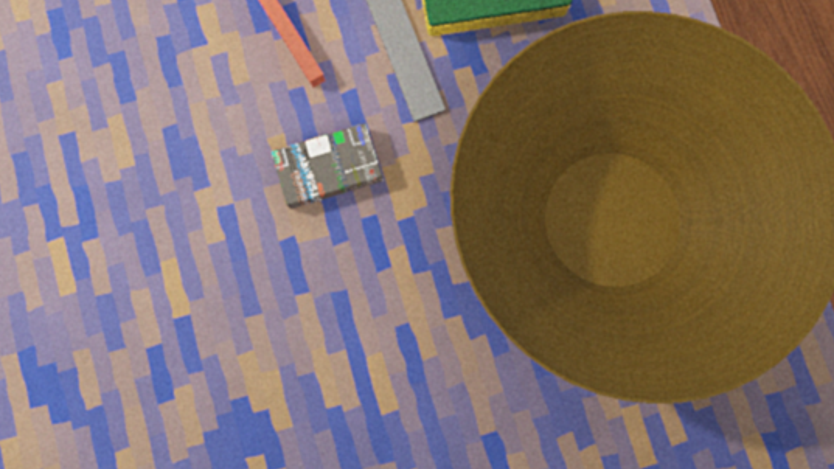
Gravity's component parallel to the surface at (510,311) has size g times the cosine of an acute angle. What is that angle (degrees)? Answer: Roughly 35 deg.
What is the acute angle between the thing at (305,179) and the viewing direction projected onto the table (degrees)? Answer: Roughly 73 deg.
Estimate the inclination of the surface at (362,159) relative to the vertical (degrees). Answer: Roughly 90 deg.
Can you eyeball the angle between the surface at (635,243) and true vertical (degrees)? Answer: Roughly 90 deg.
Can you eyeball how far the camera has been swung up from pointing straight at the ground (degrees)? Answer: Roughly 7 deg.
